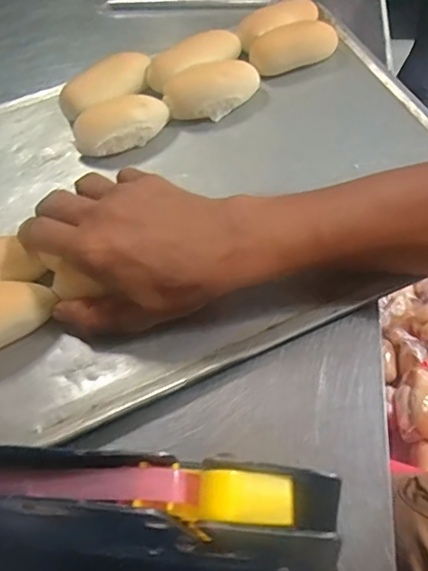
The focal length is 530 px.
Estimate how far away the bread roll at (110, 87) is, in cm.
48.3
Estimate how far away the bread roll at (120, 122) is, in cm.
45.4
